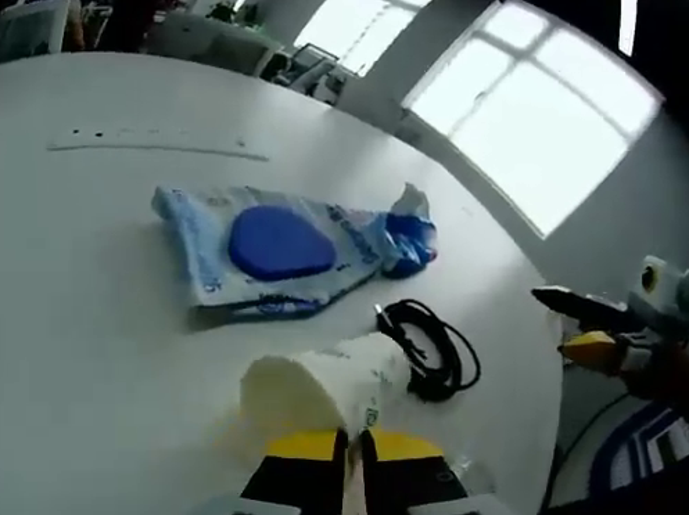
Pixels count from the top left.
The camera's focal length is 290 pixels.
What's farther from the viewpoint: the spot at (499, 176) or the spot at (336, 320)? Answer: The spot at (499, 176)
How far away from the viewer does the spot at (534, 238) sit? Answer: About 179.2 cm
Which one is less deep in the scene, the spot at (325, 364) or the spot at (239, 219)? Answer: The spot at (325, 364)
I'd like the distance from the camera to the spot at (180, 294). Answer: About 17.6 cm
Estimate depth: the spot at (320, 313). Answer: About 23.0 cm
